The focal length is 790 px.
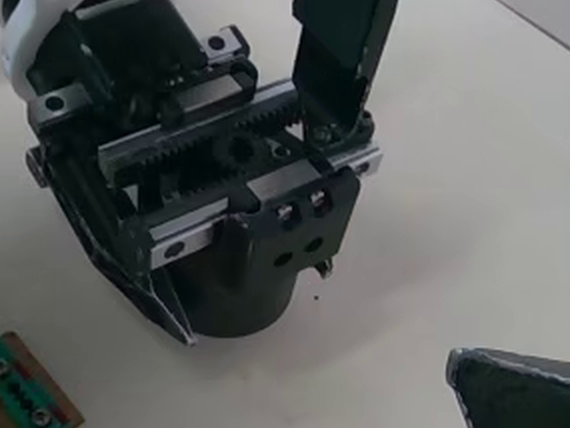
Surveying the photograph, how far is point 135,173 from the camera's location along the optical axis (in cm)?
19.9

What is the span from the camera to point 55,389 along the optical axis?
21.9 centimetres

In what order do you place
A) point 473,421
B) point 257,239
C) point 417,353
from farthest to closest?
point 417,353, point 257,239, point 473,421

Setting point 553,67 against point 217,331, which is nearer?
point 217,331

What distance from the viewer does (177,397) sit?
0.747 feet

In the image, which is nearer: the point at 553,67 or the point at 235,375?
the point at 235,375

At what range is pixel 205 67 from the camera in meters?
0.21

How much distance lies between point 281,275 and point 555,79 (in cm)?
18.7

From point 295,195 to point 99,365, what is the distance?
3.24 inches

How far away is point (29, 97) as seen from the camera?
238 millimetres

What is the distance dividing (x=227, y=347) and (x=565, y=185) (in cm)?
14.7

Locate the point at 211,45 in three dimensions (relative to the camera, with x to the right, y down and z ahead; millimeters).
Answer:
(-21, -47, 219)

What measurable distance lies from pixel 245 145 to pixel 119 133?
3.4 centimetres

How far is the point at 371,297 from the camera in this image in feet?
0.86

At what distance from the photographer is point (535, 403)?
89 mm

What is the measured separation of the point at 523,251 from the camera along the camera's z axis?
11.18 inches

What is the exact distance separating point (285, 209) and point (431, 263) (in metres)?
0.09

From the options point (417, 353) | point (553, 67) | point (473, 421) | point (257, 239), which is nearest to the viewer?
point (473, 421)

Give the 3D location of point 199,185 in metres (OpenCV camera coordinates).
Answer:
(-0.023, -0.007, 0.205)

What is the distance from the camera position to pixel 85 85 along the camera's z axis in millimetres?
210

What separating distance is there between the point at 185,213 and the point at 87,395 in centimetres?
6.9

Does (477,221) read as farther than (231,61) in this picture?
Yes

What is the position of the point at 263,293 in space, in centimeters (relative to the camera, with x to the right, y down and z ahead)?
(-0.6, 2.3, 22.4)
